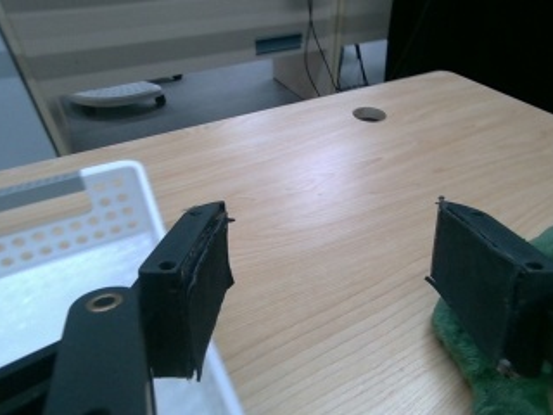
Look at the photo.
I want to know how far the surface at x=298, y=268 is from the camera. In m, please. 0.322 m.
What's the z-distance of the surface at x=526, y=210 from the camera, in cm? 37.5 cm.
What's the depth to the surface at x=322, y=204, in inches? 15.3 in.
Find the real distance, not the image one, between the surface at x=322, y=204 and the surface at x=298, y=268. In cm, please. 9.1 cm.
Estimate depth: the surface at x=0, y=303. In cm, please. 29.9 cm.
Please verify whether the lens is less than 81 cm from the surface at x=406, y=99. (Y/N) Y.
